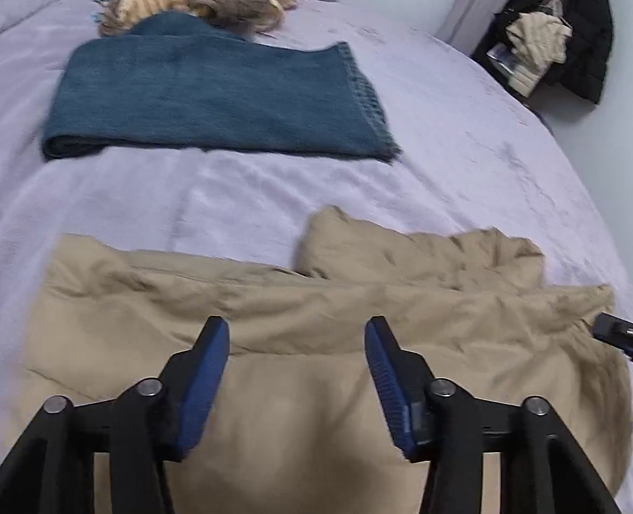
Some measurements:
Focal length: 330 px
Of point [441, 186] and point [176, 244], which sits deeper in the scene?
Point [441, 186].
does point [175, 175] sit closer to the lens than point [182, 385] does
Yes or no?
No.
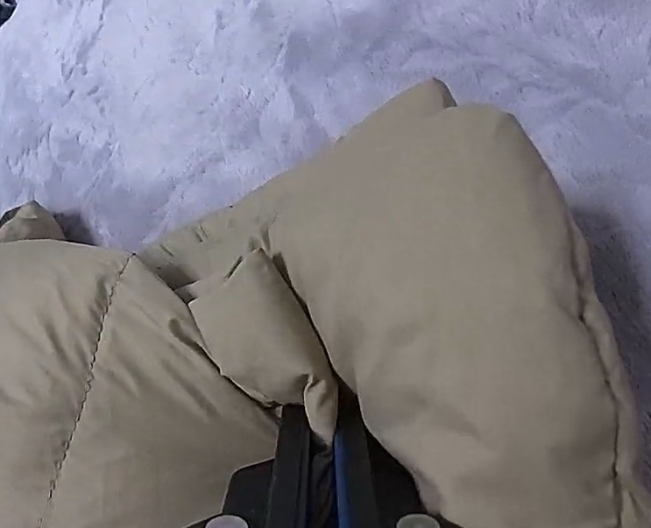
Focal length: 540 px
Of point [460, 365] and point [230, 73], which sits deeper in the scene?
Point [230, 73].
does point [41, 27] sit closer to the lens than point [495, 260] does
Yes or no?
No.
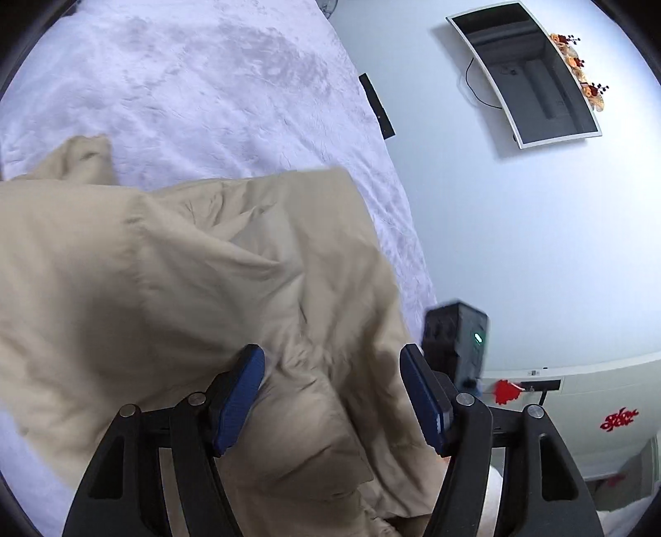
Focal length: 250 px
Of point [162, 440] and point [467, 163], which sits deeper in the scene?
Point [467, 163].
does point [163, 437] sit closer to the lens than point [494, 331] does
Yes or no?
Yes.
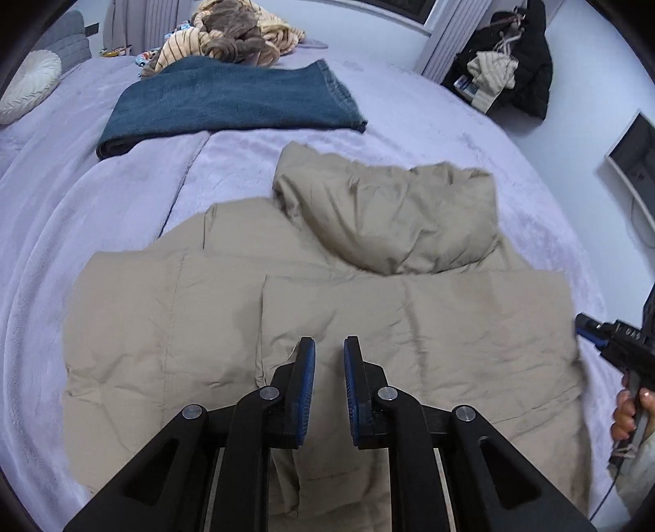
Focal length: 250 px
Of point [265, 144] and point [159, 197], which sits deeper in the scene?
Point [265, 144].
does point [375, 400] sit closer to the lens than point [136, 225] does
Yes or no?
Yes.
